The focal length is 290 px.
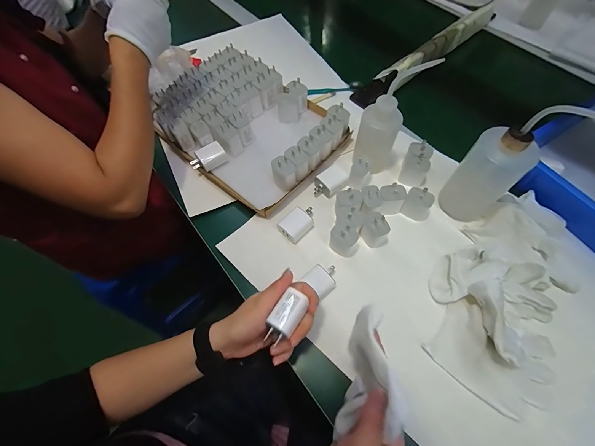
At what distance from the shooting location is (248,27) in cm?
76.4

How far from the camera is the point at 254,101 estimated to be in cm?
55.5

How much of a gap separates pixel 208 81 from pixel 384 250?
469 mm

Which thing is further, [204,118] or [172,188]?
[172,188]

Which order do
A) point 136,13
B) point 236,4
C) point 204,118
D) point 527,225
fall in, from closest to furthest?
1. point 136,13
2. point 527,225
3. point 204,118
4. point 236,4

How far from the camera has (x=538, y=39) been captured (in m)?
0.693

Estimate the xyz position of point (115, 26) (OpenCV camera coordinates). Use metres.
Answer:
(-0.259, -0.280, 0.406)

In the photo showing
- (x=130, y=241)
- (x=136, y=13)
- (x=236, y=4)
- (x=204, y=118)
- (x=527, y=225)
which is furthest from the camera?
(x=236, y=4)

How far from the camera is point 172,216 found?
2.363 ft

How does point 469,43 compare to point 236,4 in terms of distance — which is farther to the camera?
point 236,4

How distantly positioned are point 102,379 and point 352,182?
447mm

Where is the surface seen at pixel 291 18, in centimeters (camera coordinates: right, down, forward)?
(-2.2, -80.5, 112.0)

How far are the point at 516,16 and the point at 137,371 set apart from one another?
111.3cm

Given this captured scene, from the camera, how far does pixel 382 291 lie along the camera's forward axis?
464mm

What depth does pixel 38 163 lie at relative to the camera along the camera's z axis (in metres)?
0.343

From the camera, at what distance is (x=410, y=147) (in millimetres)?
503

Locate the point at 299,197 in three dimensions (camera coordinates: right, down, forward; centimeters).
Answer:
(0.4, -4.6, 51.5)

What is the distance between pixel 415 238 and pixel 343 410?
0.962 ft

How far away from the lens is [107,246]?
2.223 ft

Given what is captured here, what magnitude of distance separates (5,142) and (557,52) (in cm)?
102.8

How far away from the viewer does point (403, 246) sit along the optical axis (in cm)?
47.9

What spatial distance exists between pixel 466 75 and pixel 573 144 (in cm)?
34.7
